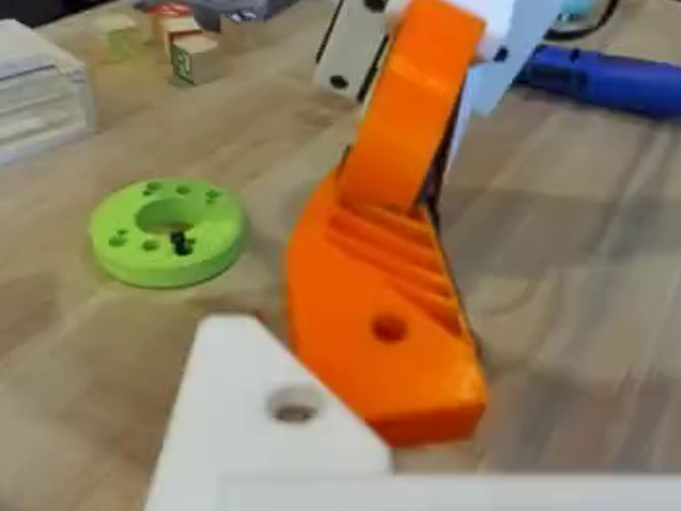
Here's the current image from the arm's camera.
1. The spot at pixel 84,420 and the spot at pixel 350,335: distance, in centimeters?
About 24 centimeters apart.
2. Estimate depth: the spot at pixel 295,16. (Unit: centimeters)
The camera is 73 centimeters from the spot at pixel 295,16.
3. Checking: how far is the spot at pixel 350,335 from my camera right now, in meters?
It's about 0.14 meters away.
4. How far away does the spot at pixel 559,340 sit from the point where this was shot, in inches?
That's 15 inches.
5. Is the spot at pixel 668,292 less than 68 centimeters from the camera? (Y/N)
Y
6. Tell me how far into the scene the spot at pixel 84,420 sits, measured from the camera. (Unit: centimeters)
Looks like 34 centimeters.
